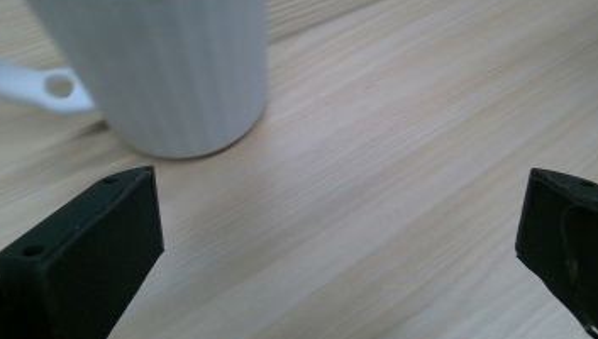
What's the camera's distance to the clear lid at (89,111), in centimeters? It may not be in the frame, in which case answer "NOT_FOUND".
NOT_FOUND
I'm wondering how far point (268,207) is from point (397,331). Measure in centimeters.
Roughly 7.2 cm in a straight line.
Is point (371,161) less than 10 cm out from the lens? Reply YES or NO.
NO
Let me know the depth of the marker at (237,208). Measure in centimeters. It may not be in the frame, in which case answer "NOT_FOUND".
NOT_FOUND
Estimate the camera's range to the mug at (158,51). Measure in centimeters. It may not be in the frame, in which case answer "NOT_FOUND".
It's 12.2 cm away.
